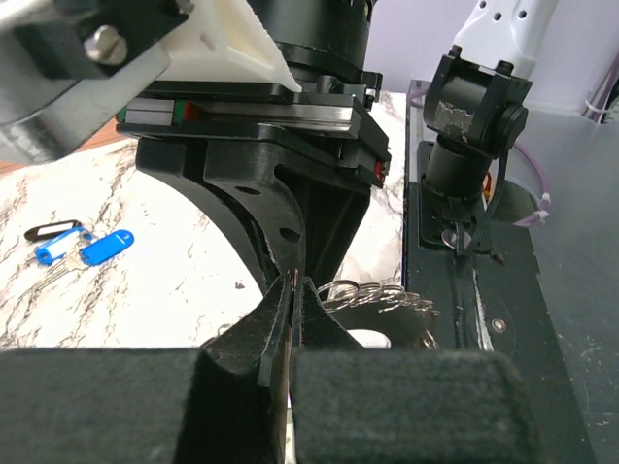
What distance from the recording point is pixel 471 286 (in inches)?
13.43

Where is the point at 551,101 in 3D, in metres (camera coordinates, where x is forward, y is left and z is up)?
(0.622, -0.400, 0.216)

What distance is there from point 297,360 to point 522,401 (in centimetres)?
1.9

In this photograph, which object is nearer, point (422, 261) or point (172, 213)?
point (422, 261)

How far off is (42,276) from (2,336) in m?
0.06

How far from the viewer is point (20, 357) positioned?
3.3 centimetres

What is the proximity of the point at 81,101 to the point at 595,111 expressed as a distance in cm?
74.6

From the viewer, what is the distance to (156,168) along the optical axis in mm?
115

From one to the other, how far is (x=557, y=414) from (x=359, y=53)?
27.6 cm

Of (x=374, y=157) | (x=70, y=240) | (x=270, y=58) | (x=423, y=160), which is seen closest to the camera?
(x=270, y=58)

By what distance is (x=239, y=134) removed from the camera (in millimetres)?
103

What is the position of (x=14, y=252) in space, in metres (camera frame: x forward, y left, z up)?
(0.345, 0.269, -0.019)

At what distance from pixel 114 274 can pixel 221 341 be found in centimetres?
29.1

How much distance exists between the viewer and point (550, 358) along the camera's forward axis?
0.29 metres

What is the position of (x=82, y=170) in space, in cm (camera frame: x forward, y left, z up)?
(44.1, 26.4, 7.2)

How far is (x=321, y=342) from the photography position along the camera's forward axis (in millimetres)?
83

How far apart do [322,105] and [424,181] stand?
358 millimetres

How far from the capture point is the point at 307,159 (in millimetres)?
120

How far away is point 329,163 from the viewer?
0.450ft

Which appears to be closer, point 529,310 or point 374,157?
point 374,157

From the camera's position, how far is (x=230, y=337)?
3.44 inches

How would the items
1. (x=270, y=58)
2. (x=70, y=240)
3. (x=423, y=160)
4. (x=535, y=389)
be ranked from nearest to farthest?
(x=270, y=58) → (x=535, y=389) → (x=70, y=240) → (x=423, y=160)

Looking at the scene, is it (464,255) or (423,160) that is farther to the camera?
(423,160)
